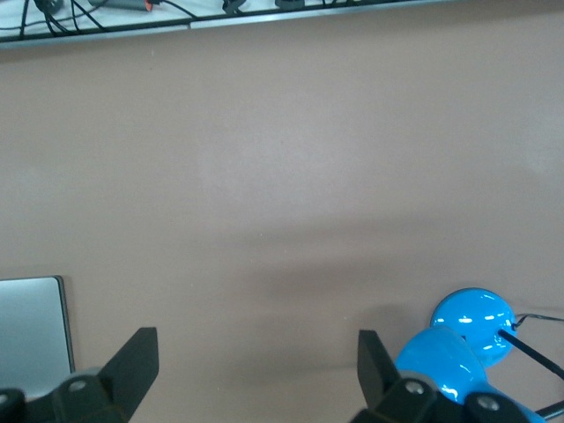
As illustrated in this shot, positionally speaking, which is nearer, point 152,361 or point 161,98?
point 152,361

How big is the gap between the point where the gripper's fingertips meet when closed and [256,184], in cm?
42.4

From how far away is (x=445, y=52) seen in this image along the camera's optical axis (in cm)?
54.9

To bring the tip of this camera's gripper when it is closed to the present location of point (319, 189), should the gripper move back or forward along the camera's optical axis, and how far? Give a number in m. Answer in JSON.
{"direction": "forward", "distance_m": 0.407}

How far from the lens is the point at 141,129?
57.1cm

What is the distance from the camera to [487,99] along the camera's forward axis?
553 mm

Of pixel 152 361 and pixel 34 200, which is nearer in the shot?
pixel 152 361

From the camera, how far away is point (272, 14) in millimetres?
550

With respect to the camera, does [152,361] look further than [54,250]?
No

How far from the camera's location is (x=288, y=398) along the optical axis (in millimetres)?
597

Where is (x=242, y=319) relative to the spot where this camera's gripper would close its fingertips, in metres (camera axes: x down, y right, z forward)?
(0.125, -0.061, 0.425)

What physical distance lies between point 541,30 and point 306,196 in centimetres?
46.0

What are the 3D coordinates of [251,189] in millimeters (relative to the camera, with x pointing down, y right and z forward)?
(-39, -55, 573)

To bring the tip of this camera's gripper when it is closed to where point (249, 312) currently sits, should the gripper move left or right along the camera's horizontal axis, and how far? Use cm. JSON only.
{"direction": "left", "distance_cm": 4.9}

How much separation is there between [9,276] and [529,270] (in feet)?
2.949

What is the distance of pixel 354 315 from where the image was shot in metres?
0.584

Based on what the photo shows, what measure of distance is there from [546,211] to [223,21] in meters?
0.620

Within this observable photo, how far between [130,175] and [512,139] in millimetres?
639

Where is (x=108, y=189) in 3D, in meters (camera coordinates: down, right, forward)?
(-0.041, -0.300, 0.580)

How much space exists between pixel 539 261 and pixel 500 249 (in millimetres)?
68

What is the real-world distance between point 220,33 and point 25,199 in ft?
1.444

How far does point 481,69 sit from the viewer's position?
54.9cm

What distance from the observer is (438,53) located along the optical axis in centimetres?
54.9

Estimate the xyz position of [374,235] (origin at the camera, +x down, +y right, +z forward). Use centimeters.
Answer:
(3.8, 15.3, 57.4)

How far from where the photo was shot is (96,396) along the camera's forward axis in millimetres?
99
